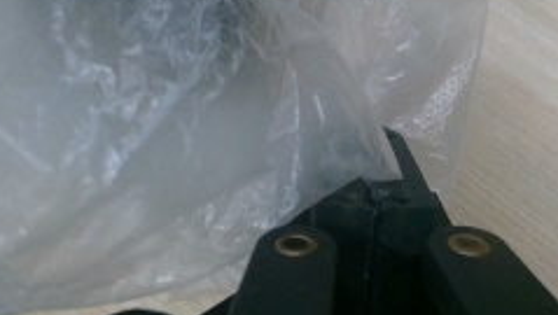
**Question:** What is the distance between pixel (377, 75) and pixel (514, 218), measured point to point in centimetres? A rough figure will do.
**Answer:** around 6cm

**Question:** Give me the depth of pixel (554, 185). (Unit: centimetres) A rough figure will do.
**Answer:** around 14cm

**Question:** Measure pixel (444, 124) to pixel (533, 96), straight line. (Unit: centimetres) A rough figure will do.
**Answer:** around 3cm

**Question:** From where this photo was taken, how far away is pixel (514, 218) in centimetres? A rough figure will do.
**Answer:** around 14cm

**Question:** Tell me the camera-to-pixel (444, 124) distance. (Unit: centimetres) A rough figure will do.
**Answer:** around 15cm

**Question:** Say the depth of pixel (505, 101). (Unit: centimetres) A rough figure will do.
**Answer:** around 15cm

